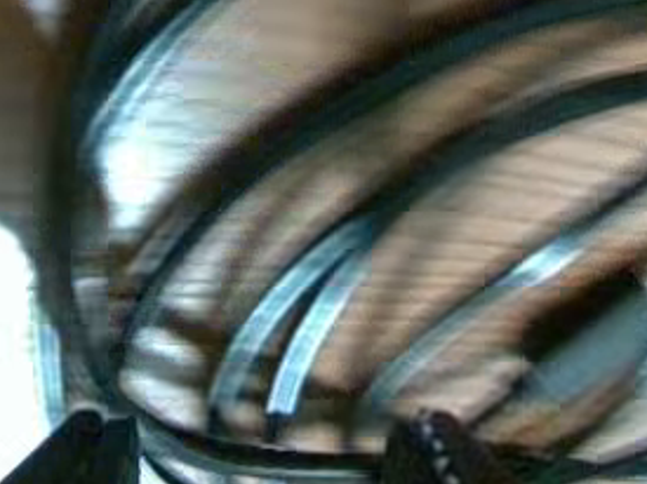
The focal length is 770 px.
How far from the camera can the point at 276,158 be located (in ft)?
0.328

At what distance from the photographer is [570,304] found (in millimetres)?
145

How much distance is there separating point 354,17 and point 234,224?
1.29 inches

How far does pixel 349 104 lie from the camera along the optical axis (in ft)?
0.322

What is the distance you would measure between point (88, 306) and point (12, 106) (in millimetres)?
34

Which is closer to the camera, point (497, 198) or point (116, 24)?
point (116, 24)

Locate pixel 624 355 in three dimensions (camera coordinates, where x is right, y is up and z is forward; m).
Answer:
(0.061, -0.023, 0.163)

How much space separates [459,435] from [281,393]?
5.2 centimetres

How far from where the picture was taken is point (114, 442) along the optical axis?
3.68 inches

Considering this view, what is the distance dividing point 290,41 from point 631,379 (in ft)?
0.391

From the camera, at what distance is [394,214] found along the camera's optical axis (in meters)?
0.115

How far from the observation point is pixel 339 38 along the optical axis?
0.298 feet

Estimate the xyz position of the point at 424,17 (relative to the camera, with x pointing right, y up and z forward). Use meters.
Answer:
(0.012, 0.028, 0.093)

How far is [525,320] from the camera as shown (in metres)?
0.145

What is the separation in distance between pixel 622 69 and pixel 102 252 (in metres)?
0.077

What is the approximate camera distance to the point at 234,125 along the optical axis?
0.094 m

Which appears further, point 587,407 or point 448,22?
point 587,407

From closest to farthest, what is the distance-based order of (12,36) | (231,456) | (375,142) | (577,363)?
(12,36) → (375,142) → (231,456) → (577,363)

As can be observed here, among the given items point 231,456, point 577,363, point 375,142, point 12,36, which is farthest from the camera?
point 577,363

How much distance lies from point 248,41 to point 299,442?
0.084 m

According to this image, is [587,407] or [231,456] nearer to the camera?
[231,456]

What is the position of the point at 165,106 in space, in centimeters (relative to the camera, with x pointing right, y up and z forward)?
(-1.9, 1.6, 8.9)

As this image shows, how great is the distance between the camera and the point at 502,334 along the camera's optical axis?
14.5cm
